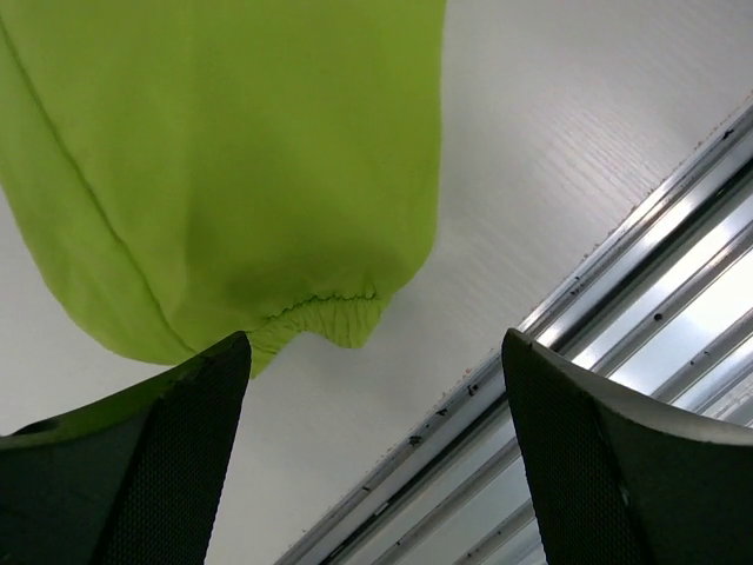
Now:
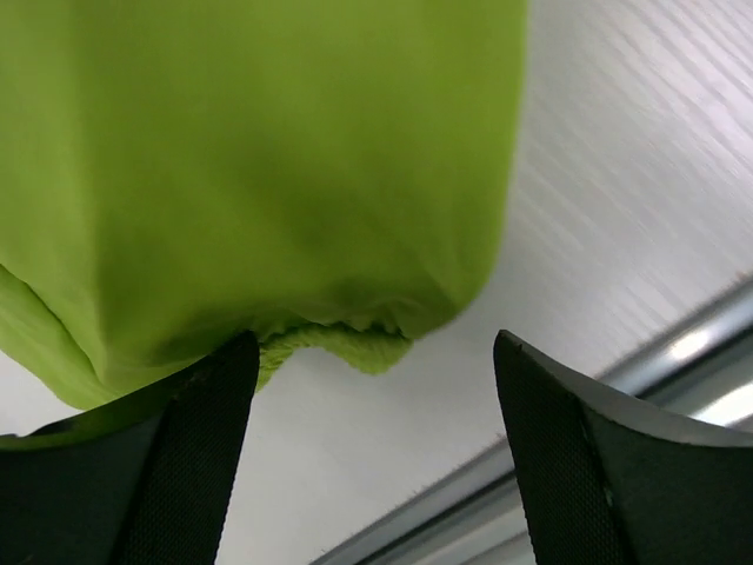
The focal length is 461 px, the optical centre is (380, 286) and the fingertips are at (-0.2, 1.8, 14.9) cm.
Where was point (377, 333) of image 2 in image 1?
[359, 300]
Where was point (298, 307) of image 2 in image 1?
[309, 277]
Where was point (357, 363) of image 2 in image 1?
[340, 339]
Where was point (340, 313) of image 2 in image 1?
[335, 284]
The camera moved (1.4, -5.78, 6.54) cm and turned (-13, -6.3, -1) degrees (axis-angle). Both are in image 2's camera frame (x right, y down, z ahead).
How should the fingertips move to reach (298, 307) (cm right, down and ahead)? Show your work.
Match in image 1: (309, 277)
Lens distortion: small
Corrected for the turn = (309, 277) rotated by (13, 6.3, 1) degrees = (360, 170)
Parallax in y = 170 - 307 = -137 px
Pixels from centre = 170 - 286 = -116 px
Depth = (focal length × move down - pixels from centre × move ahead) / parallax = (461 × (-5.78) - (-116) × 6.54) / (-137) = (-2664.58 - (-758.64)) / (-137) = -1905.94 / (-137) = 13.9 cm
Right of the camera = (x - centre x) × depth / focal length = (298 - 380) × 13.9 / 461 = -2.5 cm
Down from the camera = (y - centre y) × depth / focal length = (307 - 286) × 13.9 / 461 = 0.6 cm
Offset = (right, down, depth) - fingertips = (-2.5, 0.6, 13.9) - (-0.2, 1.8, 14.9) = (-2.3, -1.2, -1.0) cm
Between the fingers? maybe
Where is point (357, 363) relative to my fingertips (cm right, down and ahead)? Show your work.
Match in image 1: (340, 339)
Lens distortion: small
Corrected for the turn = (340, 339) rotated by (13, 6.3, 1) degrees = (391, 234)
Parallax in y = 234 - 363 = -129 px
Pixels from centre = 234 - 286 = -52 px
Depth = (focal length × move down - pixels from centre × move ahead) / parallax = (461 × (-5.78) - (-52) × 6.54) / (-129) = (-2664.58 - (-340.08)) / (-129) = -2324.5 / (-129) = 18.0 cm
Right of the camera = (x - centre x) × depth / focal length = (357 - 380) × 18.0 / 461 = -0.9 cm
Down from the camera = (y - centre y) × depth / focal length = (363 - 286) × 18.0 / 461 = 3.0 cm
Offset = (right, down, depth) - fingertips = (-0.9, 3.0, 18.0) - (-0.2, 1.8, 14.9) = (-0.7, 1.2, 3.1) cm
Between the fingers? no
